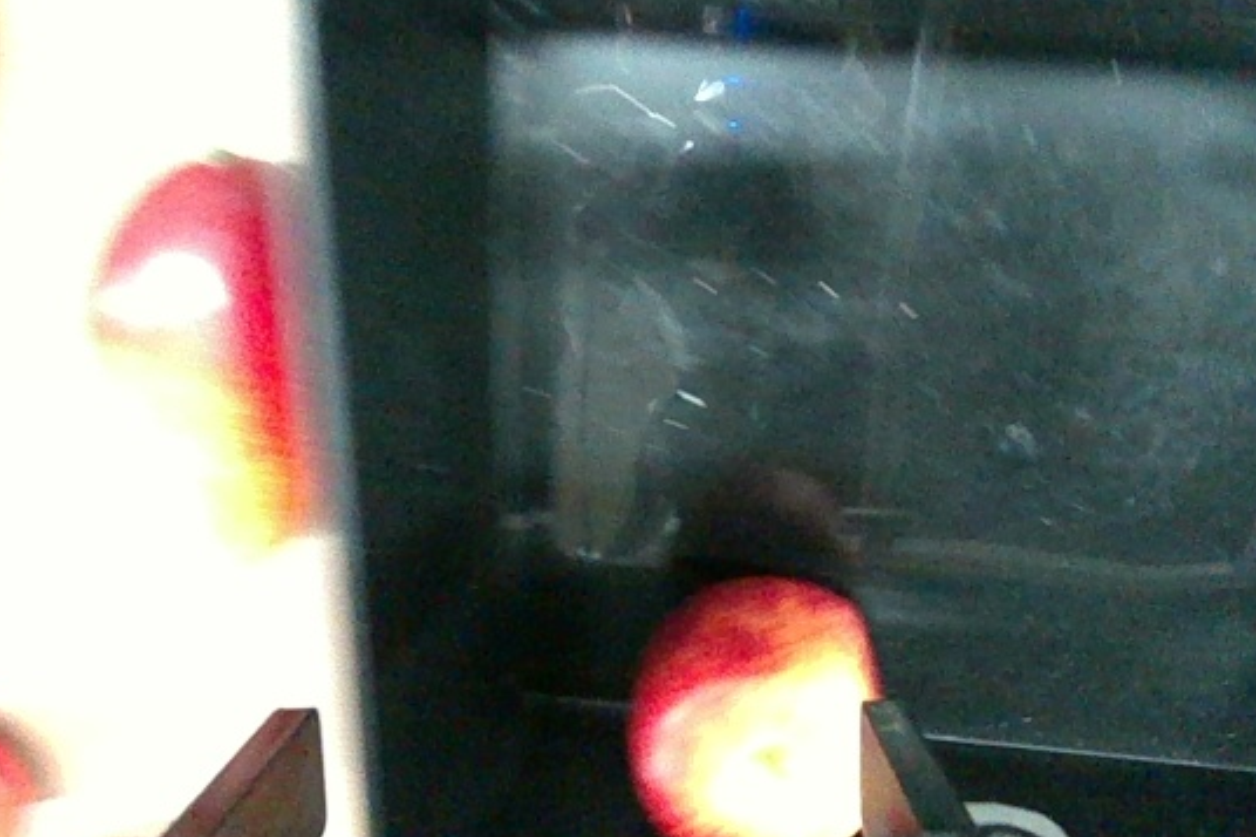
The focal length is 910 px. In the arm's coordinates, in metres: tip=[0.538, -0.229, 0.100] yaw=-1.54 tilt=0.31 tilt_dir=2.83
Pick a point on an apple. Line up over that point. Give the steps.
Apple: pixel (758, 674)
Going straight down, the gripper lands at: (658, 451)
Gap right in the picture ≈ 0.030 m
Gap up in the picture ≈ -0.038 m
Picture right, in the arm's axes = (cos(yaw), sin(yaw)) = (cos(-1.54), sin(-1.54)) = (0.031, -1.000)
Picture up, in the arm's axes = (-sin(yaw), cos(yaw)) = (1.000, 0.031)
Move = gap right · picture right + gap up · picture up = 0.030 · (0.031, -1.000) + (-0.038) · (1.000, 0.031) = (-0.037, -0.031) m
New position = tip + move = (0.538, -0.229) + (-0.037, -0.031) = (0.501, -0.260) m
Distance to move = √((-0.037)² + (-0.031)²) = 0.048 m
Lined up already (within 0.02 m)? 0.048 ≥ 0.02, so no
